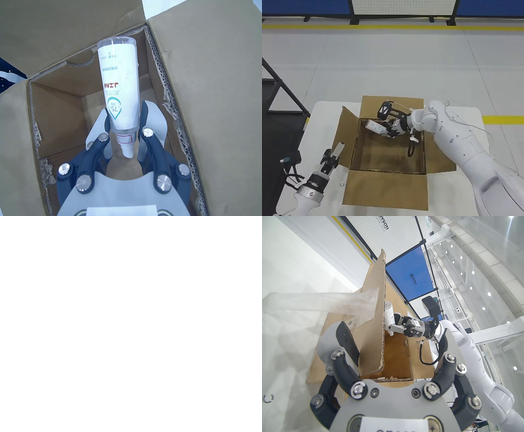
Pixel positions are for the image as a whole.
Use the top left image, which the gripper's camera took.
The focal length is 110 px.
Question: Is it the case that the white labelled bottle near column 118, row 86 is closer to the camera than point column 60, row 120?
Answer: yes

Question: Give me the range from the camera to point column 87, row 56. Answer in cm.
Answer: about 17.7 centimeters

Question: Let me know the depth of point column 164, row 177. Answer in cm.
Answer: about 5.6 centimeters

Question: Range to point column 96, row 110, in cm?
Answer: about 31.5 centimeters

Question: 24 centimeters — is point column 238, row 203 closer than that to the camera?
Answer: yes

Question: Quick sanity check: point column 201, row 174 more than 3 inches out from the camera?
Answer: yes

